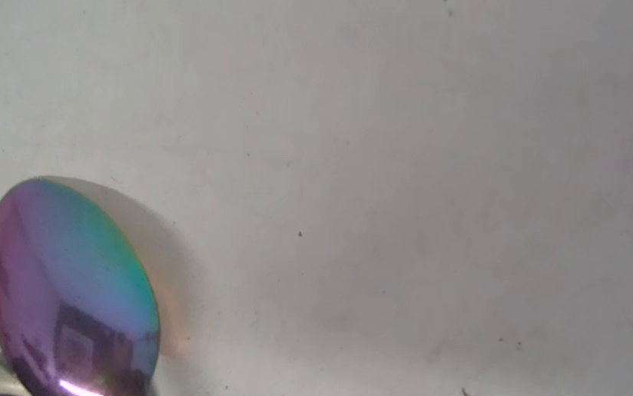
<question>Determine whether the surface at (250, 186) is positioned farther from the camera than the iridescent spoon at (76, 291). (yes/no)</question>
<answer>Yes.</answer>
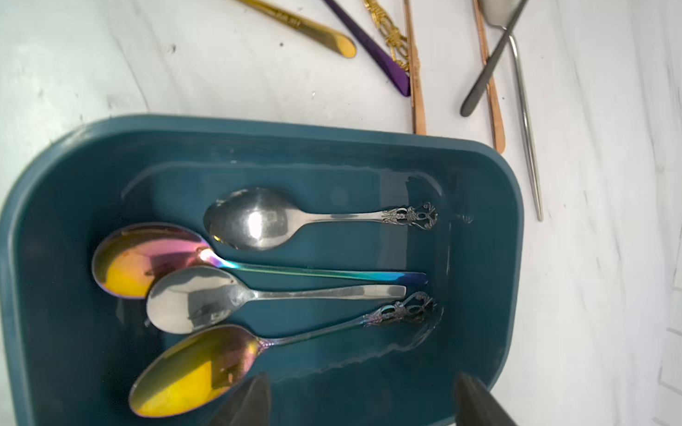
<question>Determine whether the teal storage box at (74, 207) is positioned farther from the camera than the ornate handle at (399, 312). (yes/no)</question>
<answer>No.</answer>
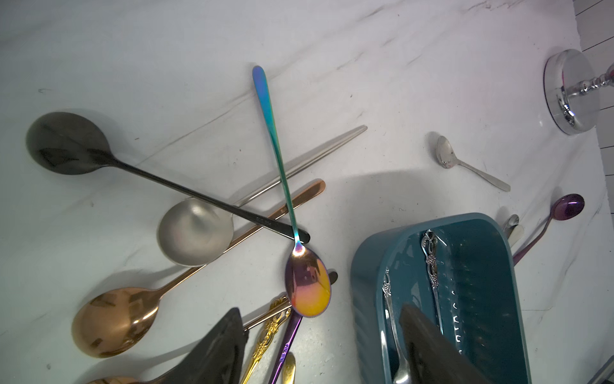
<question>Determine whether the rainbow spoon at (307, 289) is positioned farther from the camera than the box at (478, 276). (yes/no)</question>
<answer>No.</answer>
